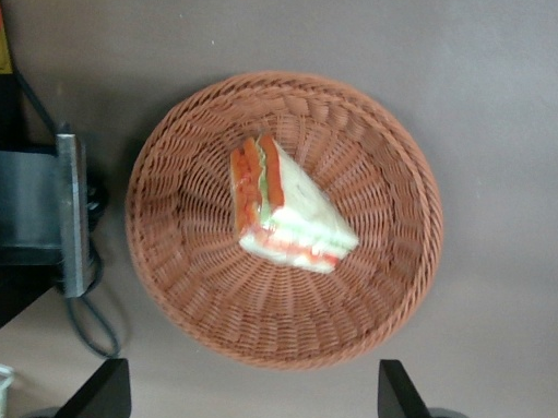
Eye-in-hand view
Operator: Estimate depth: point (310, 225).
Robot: approximately 0.329 m
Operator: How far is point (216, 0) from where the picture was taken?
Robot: approximately 0.384 m
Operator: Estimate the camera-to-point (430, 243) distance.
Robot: approximately 0.372 m
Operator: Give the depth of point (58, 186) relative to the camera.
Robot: approximately 0.371 m
